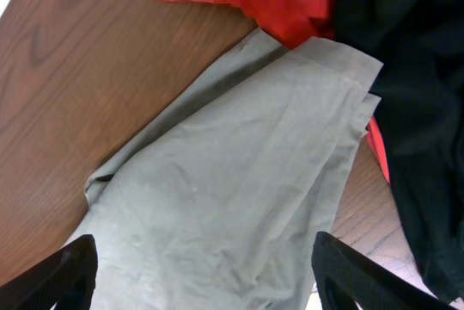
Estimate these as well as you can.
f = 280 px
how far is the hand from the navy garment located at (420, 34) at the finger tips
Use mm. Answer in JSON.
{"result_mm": 197}
